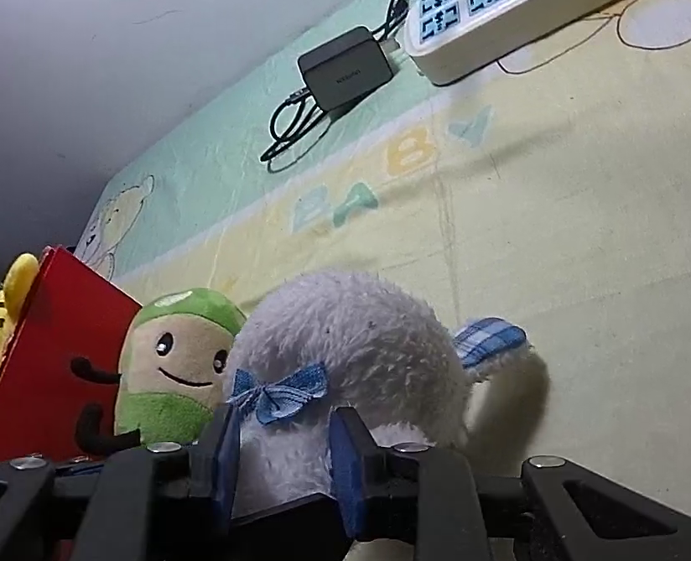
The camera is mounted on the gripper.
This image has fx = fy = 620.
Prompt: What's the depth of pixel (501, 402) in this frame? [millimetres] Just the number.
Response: 254

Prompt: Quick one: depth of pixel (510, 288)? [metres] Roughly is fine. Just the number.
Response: 0.29

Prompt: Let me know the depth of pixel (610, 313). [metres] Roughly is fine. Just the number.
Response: 0.24

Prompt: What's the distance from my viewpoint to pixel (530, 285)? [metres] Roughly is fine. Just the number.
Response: 0.28

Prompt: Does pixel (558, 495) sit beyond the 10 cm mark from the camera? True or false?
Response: False.

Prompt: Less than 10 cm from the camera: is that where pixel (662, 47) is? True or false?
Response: False.

